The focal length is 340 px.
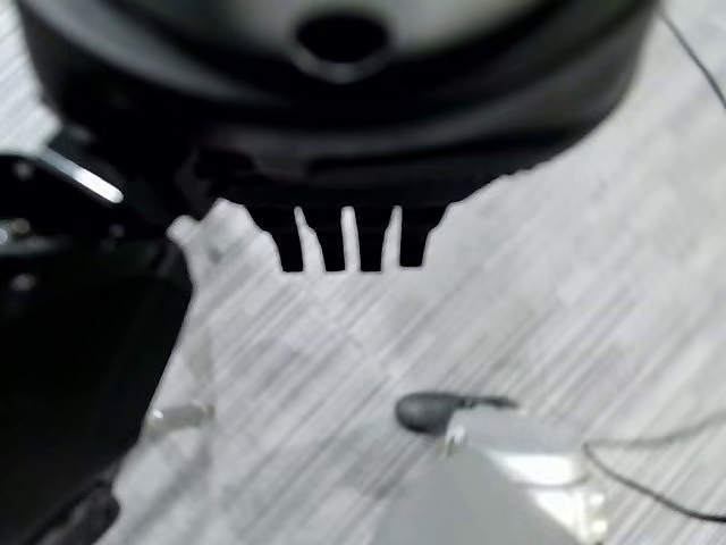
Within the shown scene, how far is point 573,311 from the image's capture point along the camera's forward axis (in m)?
0.581

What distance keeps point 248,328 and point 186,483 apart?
0.272 meters

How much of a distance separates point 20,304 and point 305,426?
55.5cm

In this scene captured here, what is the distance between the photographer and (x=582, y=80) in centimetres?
5.8

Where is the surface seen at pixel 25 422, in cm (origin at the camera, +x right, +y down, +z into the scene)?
(-9.4, 3.9, 9.5)

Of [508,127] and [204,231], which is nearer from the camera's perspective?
[508,127]

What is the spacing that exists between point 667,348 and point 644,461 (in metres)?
0.182

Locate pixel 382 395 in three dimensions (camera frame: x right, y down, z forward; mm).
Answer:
(37, 190, 582)

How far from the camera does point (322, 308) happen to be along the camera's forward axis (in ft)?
1.999

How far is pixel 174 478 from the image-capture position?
576mm

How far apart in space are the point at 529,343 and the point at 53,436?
2.016ft

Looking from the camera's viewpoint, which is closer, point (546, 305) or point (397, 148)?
point (397, 148)

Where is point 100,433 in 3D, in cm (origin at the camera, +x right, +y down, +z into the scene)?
(-8.6, 4.9, 11.3)

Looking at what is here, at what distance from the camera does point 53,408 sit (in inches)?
3.88

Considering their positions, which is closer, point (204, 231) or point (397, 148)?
point (397, 148)

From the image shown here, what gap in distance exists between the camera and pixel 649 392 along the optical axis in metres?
0.544

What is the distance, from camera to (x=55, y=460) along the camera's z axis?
4.17 inches

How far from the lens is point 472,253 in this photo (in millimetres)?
617

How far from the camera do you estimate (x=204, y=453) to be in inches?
22.69

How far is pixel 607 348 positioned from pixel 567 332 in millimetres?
64

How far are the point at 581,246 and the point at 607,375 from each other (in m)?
0.217
